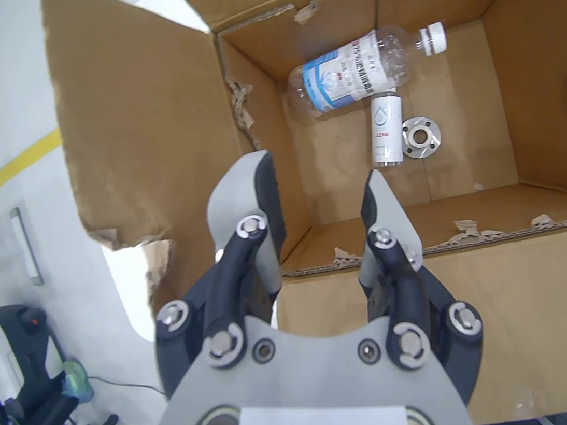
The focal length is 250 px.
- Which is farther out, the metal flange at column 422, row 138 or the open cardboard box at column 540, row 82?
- The metal flange.
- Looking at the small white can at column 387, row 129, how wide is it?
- 3.6 cm.
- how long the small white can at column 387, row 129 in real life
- 8.7 cm.
